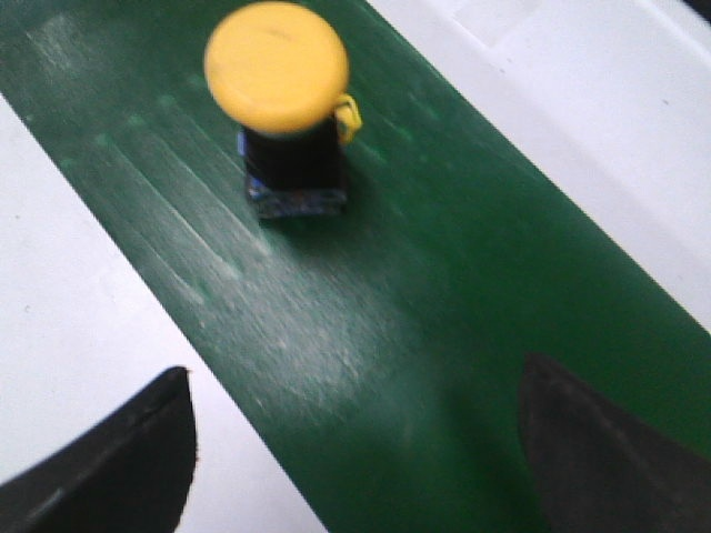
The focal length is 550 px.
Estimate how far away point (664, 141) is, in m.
0.309
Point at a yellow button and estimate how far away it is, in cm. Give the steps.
Position in the image: (274, 58)
Opposite edges: (204, 67), (347, 67)
Span in the image = 347 - 204 = 143 px
True span ~ 3.7 cm
Depth = focal length * true span / span in the image = 550 * 3.7 / 143 = 14.2 cm
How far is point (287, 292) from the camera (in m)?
0.201
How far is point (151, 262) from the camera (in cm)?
20.3
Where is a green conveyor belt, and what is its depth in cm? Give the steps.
Position in the image: (367, 333)
Opposite edges: (196, 348), (493, 127)
Span in the image = sqrt((493 - 196)**2 + (348 - 127)**2) = 370 px
True span ~ 14.5 cm
Depth = focal length * true span / span in the image = 550 * 14.5 / 370 = 21.6 cm
